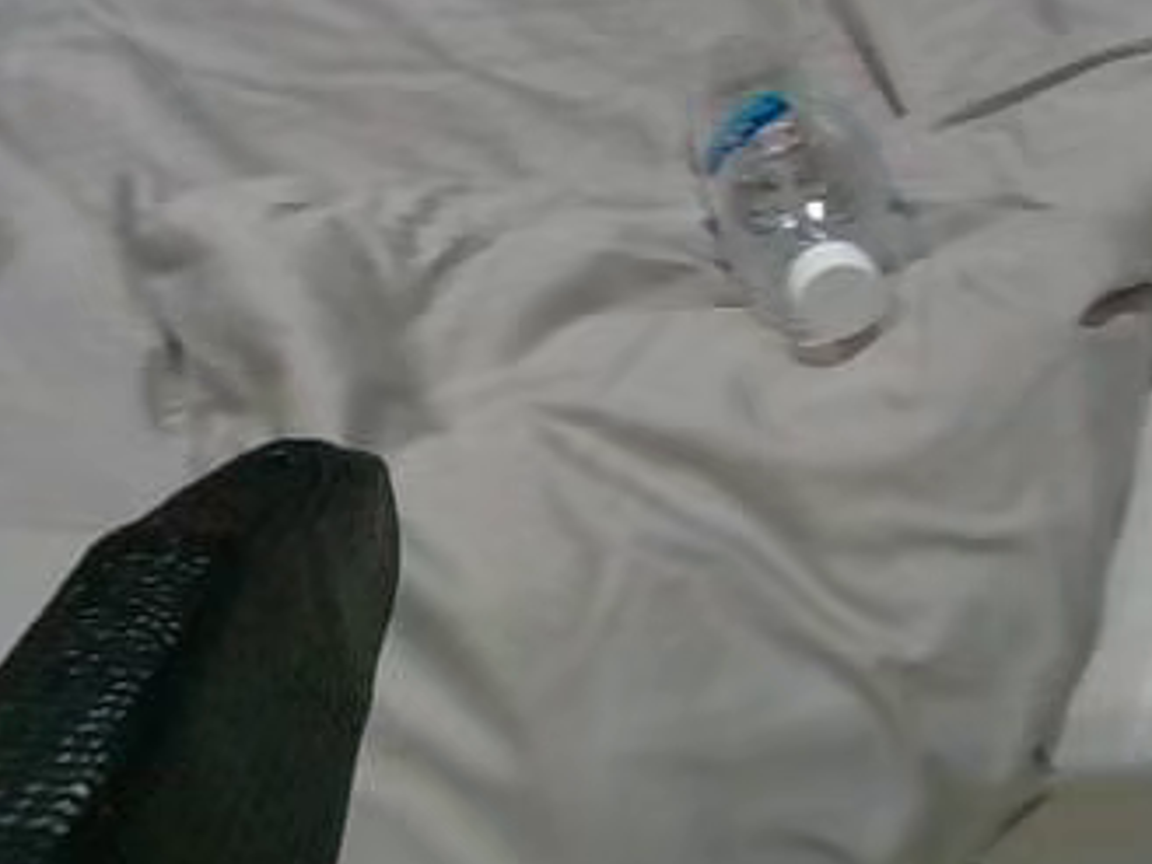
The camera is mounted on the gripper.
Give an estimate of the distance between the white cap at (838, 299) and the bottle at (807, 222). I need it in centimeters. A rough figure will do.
Roughly 4 centimetres

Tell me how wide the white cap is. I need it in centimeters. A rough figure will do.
Roughly 3 centimetres

